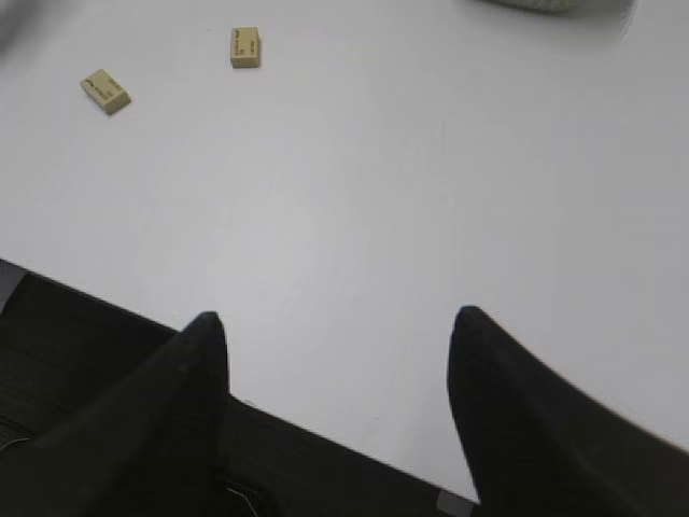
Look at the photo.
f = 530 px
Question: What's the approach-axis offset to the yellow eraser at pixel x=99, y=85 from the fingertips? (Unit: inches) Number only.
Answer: 12.5

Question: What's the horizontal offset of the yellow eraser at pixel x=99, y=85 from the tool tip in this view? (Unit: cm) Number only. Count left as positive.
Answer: 17.6

